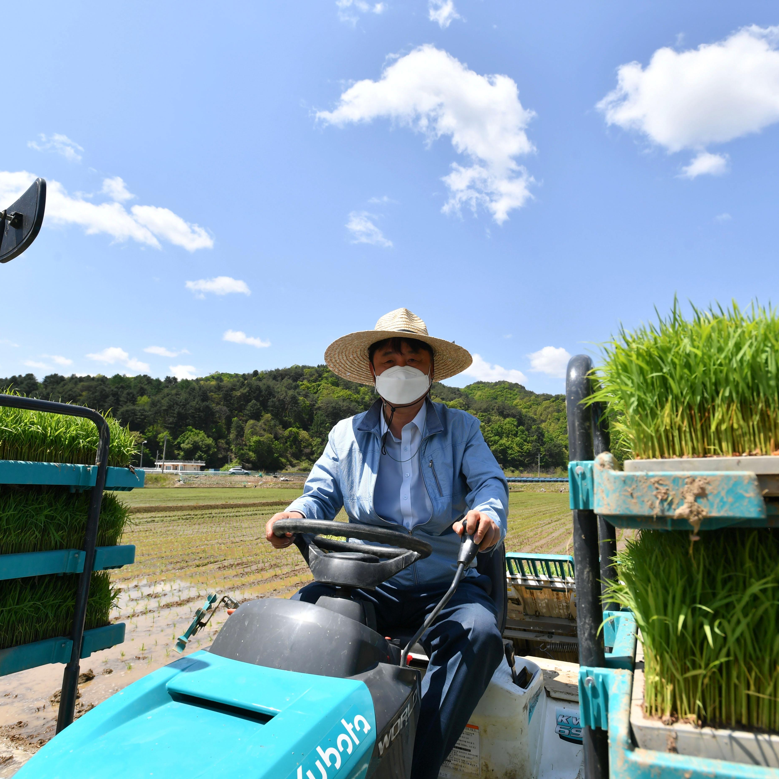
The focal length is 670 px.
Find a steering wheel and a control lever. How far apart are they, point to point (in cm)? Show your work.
Steering wheel: at (353, 554), depth ≈ 142.7 cm
Control lever: at (452, 588), depth ≈ 132.0 cm
Gap in the image plane ≈ 20.8 cm
Depth gap = 142.7 - 132.0 = 10.7 cm
Distance = √(gap in the image plane² + depth gap²) = √(20.8² + 10.7²) = 23.4 cm
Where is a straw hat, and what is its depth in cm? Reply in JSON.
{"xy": [387, 328], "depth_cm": 208.2}
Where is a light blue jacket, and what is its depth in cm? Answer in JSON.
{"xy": [443, 482], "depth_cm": 186.9}
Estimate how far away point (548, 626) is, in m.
2.358
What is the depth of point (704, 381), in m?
0.975
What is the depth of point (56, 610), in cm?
198.9
